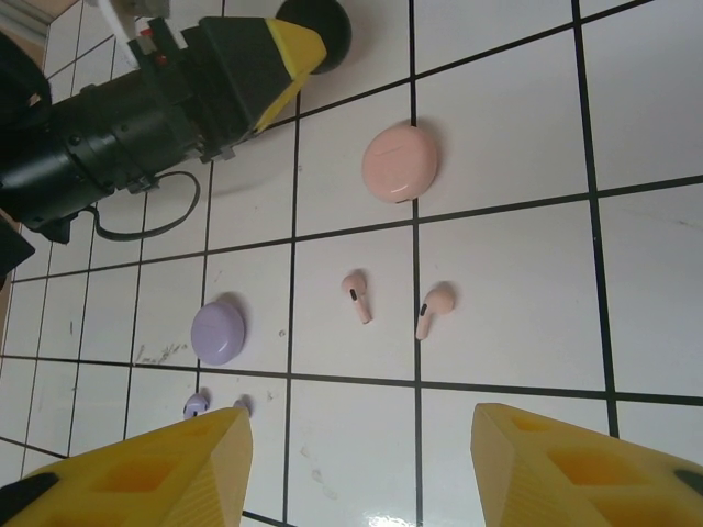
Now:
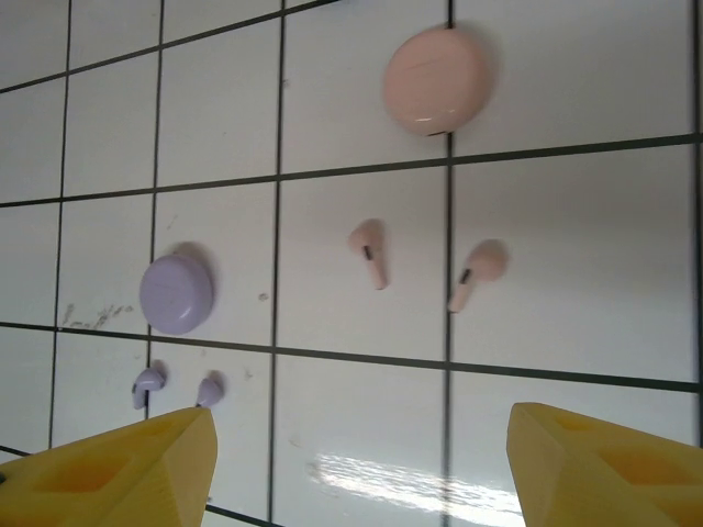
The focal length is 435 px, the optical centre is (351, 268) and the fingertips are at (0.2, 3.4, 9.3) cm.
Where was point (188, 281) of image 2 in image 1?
[225, 322]
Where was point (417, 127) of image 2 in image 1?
[387, 197]
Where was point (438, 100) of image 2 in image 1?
[399, 177]
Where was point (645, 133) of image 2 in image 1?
[555, 193]
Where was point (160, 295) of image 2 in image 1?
[206, 334]
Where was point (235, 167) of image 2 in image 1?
[263, 233]
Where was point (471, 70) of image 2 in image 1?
[422, 155]
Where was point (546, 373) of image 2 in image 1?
[492, 388]
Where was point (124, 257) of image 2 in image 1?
[182, 305]
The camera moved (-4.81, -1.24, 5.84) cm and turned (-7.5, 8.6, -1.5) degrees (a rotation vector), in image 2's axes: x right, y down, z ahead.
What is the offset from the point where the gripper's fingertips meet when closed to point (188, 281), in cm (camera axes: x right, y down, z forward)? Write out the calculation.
Match in image 1: (225, 322)
Lens distortion: small
Corrected for the turn = (225, 322) rotated by (7.5, -8.6, 1.5) degrees = (151, 262)
Shift in x = 151 − 188 = -37 px
Pixels from centre = 151 − 351 = -200 px
Depth = (focal length × move right − pixels from centre × move ahead) ÷ shift = (435 × (-4.81) − (-200) × 5.84) ÷ (-37) = (-2092.35 − (-1168)) ÷ (-37) = -924.35 ÷ (-37) = 25.0 cm
Right of the camera = (x − centre x) × depth ÷ focal length = (188 − 351) × 25.0 ÷ 435 = -9.4 cm
Down from the camera = (y − centre y) × depth ÷ focal length = (281 − 268) × 25.0 ÷ 435 = 0.7 cm
Offset = (right, down, depth) − fingertips = (-9.4, 0.7, 25.0) − (0.2, 3.4, 9.3) = (-9.6, -2.7, 15.7) cm
Between the fingers? no
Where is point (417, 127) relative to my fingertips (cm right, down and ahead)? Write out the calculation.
Match in image 1: (387, 197)
Lens distortion: small
Corrected for the turn = (387, 197) rotated by (7.5, -8.6, 1.5) degrees = (324, 137)
Shift in x = 324 − 417 = -93 px
Pixels from centre = 324 − 351 = -27 px
Depth = (focal length × move right − pixels from centre × move ahead) ÷ shift = (435 × (-4.81) − (-27) × 5.84) ÷ (-93) = (-2092.35 − (-157.68)) ÷ (-93) = -1934.67 ÷ (-93) = 20.8 cm
Right of the camera = (x − centre x) × depth ÷ focal length = (417 − 351) × 20.8 ÷ 435 = 3.2 cm
Down from the camera = (y − centre y) × depth ÷ focal length = (127 − 268) × 20.8 ÷ 435 = -6.7 cm
Offset = (right, down, depth) − fingertips = (3.2, -6.7, 20.8) − (0.2, 3.4, 9.3) = (3.0, -10.1, 11.5) cm
Between the fingers? no
